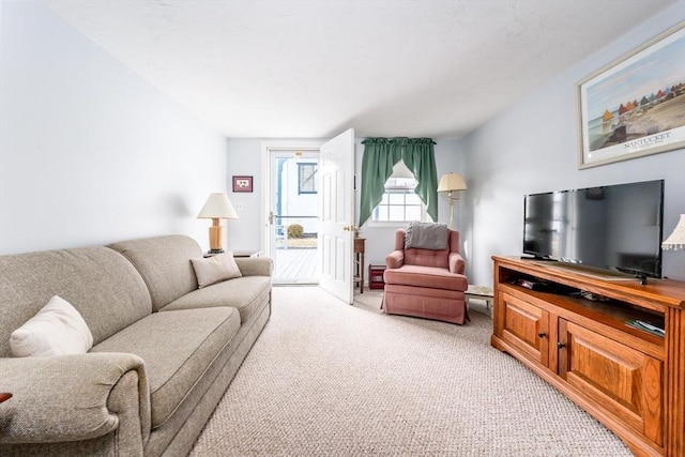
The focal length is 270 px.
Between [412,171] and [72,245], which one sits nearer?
[72,245]

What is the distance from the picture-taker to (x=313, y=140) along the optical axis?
4.01 metres

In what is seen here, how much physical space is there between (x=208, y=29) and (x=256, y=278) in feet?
6.20

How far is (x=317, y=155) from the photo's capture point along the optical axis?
424 centimetres

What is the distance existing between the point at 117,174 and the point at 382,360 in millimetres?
2410

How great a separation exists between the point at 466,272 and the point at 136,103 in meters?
4.22

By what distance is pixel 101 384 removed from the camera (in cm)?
77

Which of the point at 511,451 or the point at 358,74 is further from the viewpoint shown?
the point at 358,74

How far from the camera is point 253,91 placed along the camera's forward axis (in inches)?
98.7

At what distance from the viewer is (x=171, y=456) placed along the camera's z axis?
3.47 feet

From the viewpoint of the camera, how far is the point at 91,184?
5.93ft

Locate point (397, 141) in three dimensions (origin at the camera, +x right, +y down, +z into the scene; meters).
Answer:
(0.81, -1.28, 3.98)

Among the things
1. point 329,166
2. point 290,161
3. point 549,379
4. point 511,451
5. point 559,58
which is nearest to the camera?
point 511,451

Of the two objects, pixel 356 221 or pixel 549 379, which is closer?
pixel 549 379

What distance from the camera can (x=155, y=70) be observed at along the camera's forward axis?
2.15m

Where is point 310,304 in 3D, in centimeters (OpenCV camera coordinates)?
(-38, 91, 323)

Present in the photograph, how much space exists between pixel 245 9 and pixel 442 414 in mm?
2478

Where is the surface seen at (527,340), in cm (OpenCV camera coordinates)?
(126, 77, 184)

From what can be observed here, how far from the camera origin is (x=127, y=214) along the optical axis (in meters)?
2.14

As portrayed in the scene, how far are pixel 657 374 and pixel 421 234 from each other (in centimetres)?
223

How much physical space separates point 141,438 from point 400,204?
150 inches

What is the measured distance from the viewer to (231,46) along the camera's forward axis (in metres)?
1.84

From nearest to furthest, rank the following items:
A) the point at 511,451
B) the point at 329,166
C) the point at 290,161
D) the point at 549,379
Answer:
the point at 511,451 < the point at 549,379 < the point at 329,166 < the point at 290,161
